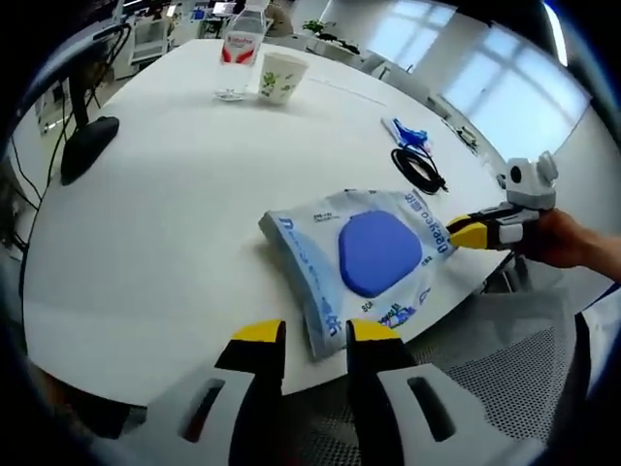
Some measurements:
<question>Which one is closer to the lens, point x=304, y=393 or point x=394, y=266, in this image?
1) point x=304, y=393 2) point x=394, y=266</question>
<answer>1</answer>
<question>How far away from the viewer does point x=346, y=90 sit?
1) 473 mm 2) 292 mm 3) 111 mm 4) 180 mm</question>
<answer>1</answer>
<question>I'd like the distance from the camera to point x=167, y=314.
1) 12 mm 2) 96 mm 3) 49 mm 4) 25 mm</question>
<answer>2</answer>
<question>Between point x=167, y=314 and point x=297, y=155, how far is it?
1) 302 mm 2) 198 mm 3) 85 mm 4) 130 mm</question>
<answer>2</answer>
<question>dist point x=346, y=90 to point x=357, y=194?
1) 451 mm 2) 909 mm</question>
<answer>1</answer>
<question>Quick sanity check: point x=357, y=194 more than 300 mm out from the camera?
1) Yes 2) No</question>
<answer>2</answer>
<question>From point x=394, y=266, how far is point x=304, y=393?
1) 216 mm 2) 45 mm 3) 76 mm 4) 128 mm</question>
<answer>4</answer>
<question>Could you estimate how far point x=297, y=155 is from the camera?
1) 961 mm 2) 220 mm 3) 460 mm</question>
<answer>2</answer>
